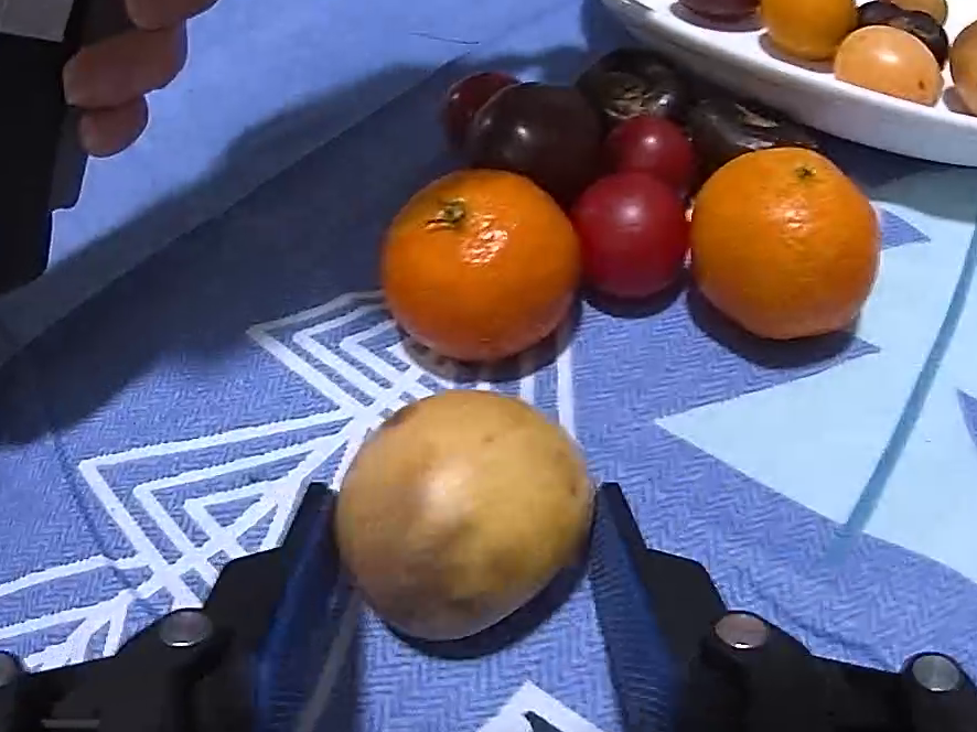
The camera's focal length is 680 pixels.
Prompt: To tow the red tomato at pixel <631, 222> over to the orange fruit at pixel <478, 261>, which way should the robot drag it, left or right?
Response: Left

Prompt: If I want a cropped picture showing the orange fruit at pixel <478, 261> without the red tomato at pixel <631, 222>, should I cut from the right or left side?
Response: Right

